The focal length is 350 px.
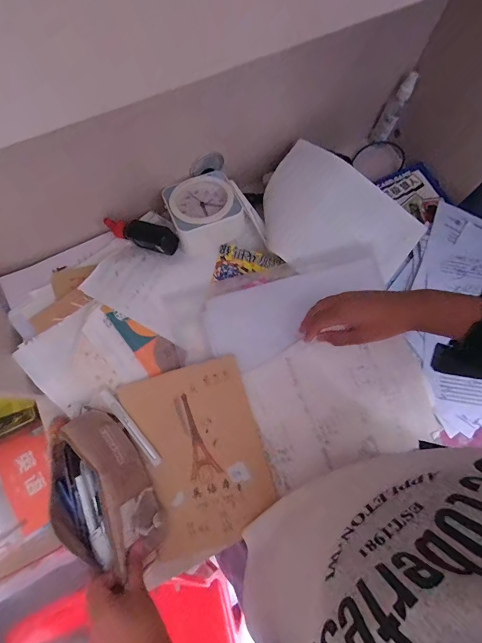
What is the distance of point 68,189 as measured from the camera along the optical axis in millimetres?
578

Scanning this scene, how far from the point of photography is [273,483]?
49.8 centimetres

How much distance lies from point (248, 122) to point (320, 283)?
1.083 ft

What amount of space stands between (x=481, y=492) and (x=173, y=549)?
428mm

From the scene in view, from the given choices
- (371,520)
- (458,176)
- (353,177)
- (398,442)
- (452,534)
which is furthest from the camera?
(458,176)

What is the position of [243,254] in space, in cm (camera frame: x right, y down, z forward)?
(0.4, -11.2, 58.2)

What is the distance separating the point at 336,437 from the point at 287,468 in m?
0.082

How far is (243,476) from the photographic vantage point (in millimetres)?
501

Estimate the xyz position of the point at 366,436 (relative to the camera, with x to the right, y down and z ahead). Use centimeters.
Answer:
(17.7, 16.2, 49.0)

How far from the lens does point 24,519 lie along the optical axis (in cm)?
60.9

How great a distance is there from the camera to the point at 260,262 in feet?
1.927

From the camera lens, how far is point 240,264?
0.574 meters

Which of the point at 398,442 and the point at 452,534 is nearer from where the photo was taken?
the point at 452,534

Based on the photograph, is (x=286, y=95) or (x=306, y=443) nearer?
(x=306, y=443)

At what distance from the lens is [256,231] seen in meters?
0.612

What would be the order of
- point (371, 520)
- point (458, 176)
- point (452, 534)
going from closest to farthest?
point (452, 534), point (371, 520), point (458, 176)

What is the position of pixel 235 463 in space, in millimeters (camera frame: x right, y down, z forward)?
(-8, 206, 503)

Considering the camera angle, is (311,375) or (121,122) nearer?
(311,375)

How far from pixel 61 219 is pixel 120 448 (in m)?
0.388

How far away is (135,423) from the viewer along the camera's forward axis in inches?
20.06

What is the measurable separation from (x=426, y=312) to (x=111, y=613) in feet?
1.507

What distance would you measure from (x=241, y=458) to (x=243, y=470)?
0.67 inches

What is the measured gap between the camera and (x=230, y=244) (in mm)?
591
